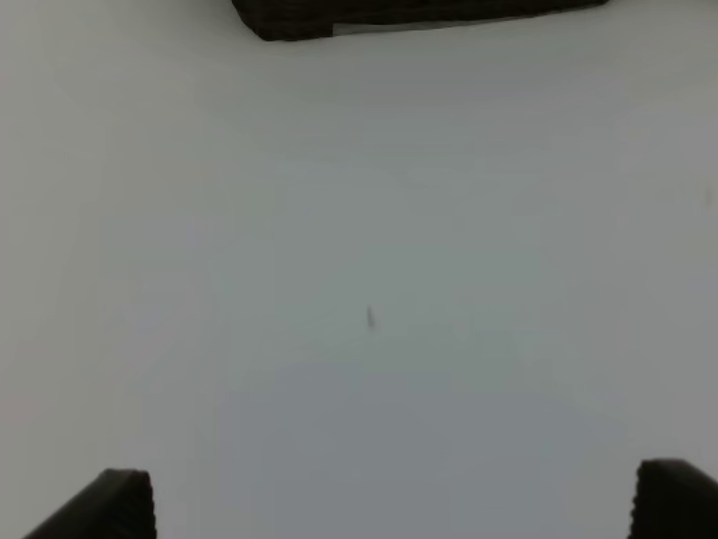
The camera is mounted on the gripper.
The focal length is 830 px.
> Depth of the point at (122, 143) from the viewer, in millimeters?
470 millimetres
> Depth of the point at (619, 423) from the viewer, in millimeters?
386 millimetres
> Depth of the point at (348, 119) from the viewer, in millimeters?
485 millimetres
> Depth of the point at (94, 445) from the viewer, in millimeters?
374 millimetres
